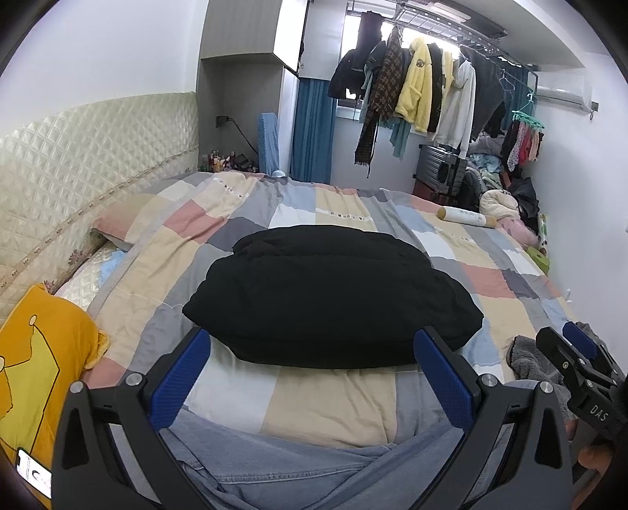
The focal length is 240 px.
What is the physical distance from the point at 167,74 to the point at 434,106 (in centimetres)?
158.6

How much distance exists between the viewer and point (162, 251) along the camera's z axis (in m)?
0.587

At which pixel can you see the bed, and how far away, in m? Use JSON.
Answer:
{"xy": [322, 408], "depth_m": 0.344}

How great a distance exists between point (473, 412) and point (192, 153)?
1.484 m

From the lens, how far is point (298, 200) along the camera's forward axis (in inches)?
39.49

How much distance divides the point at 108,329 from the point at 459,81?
86.25 inches

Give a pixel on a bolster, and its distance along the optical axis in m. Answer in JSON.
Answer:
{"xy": [466, 216], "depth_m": 1.040}

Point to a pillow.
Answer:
(42, 376)

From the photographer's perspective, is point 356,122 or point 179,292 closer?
point 179,292

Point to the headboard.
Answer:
(86, 165)

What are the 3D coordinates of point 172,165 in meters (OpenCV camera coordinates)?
(-0.697, -0.467, 1.009)

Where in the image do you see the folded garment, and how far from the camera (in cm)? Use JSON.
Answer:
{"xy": [334, 297], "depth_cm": 37.7}

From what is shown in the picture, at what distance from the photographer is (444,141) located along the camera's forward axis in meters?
1.483

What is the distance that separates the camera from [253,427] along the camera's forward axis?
30.3 centimetres

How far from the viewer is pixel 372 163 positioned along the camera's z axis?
95.25 inches

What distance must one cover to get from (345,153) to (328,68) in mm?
931

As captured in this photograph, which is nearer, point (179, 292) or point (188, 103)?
point (179, 292)

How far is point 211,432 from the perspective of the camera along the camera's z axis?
258 mm

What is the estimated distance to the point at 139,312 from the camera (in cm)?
43.2

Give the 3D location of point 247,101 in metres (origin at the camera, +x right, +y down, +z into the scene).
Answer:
(-0.446, -1.104, 1.394)

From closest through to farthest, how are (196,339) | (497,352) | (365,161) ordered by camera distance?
1. (196,339)
2. (497,352)
3. (365,161)

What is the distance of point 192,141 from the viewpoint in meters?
1.126
